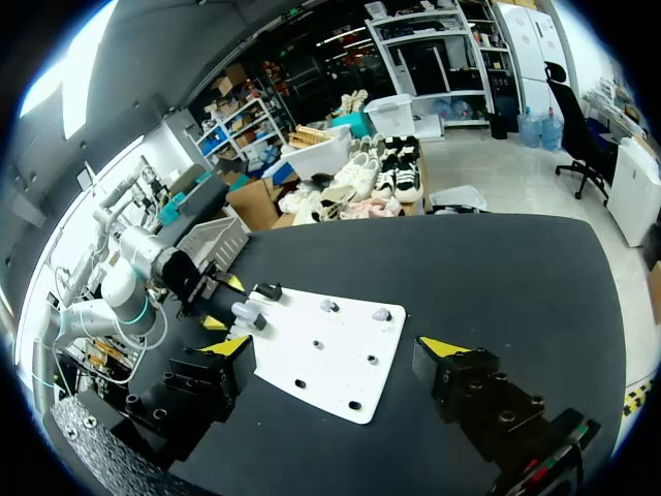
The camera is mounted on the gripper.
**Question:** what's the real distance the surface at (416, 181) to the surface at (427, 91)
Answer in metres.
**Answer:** about 2.26 m

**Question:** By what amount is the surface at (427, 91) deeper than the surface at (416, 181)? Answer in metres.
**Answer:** about 1.14 m

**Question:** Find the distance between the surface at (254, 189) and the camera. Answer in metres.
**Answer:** about 1.56 m

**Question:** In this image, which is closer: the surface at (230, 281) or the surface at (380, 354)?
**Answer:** the surface at (380, 354)

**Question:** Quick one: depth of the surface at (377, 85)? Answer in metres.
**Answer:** about 2.52 m

